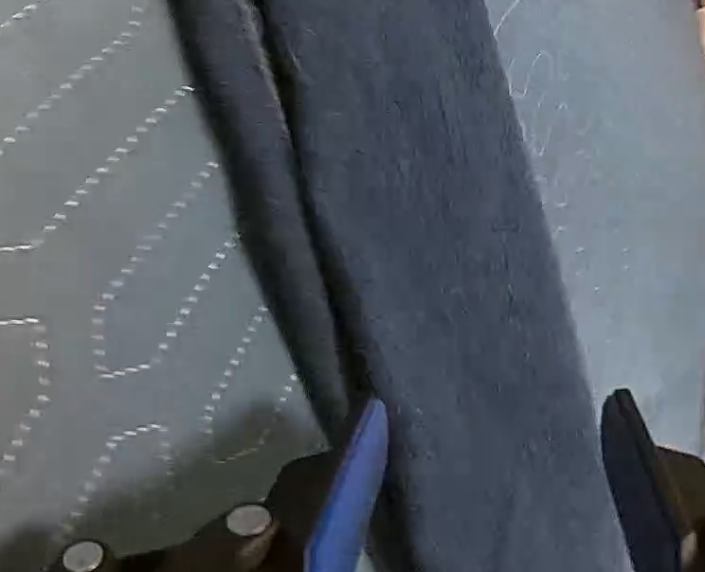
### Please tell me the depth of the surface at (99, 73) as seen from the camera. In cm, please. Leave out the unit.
10.9

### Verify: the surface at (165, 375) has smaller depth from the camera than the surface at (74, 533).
Nope.

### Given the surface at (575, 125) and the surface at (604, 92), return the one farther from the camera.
surface at (604, 92)

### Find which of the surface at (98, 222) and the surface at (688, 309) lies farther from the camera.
surface at (688, 309)

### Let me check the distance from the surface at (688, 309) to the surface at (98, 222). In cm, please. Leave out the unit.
73.4

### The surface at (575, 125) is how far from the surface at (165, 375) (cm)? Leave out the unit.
30.5

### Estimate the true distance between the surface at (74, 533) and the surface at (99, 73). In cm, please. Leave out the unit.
9.0

